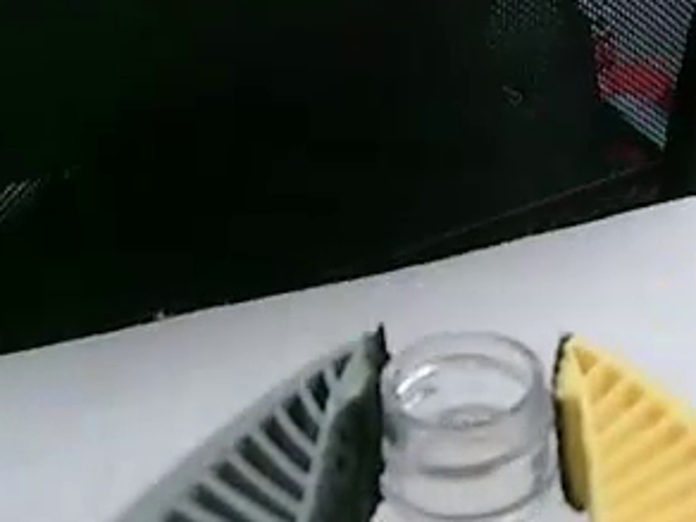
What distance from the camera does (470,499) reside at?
0.385 feet

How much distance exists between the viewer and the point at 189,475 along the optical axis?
3.95 inches

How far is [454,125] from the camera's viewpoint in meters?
0.532

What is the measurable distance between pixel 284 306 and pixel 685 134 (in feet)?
1.059

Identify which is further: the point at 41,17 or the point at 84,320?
the point at 84,320

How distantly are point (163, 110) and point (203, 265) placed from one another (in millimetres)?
89

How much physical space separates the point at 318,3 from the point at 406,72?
60mm

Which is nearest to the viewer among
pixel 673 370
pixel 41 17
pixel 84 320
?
pixel 673 370

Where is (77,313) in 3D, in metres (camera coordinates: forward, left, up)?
(0.565, 0.132, -0.024)

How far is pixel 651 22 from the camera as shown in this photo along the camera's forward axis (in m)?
0.551

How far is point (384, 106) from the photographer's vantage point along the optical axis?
0.508 m

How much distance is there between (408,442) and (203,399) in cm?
25.6

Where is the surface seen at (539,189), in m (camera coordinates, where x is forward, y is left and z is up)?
(0.592, -0.106, 0.039)

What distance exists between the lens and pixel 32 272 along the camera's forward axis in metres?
0.555

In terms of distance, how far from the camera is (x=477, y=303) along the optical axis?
39.8 centimetres

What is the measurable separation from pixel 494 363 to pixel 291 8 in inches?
14.17

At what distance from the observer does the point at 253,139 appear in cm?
50.5

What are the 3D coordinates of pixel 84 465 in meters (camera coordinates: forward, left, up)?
(0.346, 0.077, -0.060)

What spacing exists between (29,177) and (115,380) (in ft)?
0.556

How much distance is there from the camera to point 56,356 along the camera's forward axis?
0.400 metres

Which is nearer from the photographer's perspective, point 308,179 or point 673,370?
point 673,370

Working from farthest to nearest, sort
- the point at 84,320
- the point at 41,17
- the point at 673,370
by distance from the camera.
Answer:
the point at 84,320 > the point at 41,17 > the point at 673,370

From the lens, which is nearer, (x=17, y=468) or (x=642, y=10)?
(x=17, y=468)
